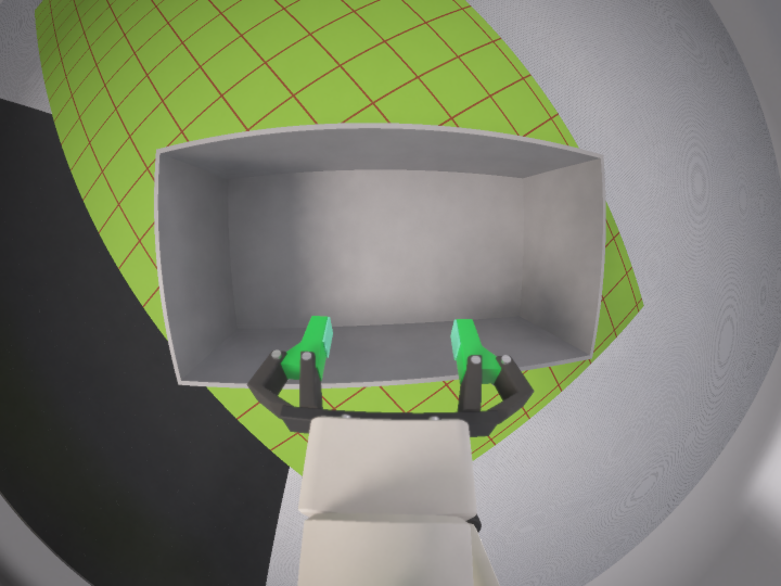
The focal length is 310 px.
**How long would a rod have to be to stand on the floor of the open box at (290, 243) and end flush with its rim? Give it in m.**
approx. 0.124 m

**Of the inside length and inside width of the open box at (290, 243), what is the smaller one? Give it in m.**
approx. 0.156 m

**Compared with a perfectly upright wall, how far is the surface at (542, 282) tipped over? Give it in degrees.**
approx. 0°

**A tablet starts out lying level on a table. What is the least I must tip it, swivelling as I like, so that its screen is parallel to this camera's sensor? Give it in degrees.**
approx. 13°

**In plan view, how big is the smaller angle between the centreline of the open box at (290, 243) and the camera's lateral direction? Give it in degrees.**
approx. 1°

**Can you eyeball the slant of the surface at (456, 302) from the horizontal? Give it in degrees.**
approx. 0°

